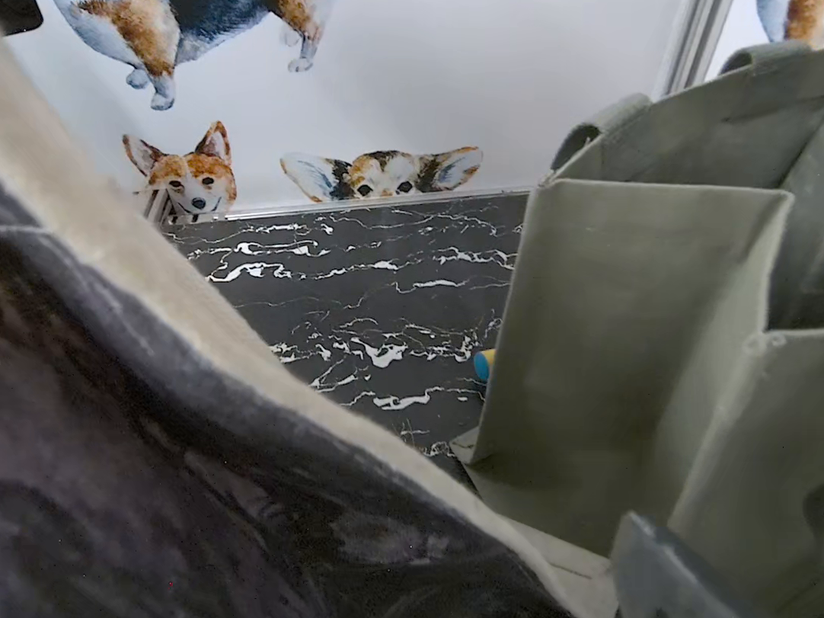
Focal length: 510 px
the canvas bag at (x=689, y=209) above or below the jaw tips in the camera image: above
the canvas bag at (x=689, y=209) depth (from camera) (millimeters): 216
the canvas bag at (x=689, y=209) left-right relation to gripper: right
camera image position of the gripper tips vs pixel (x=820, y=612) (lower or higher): higher
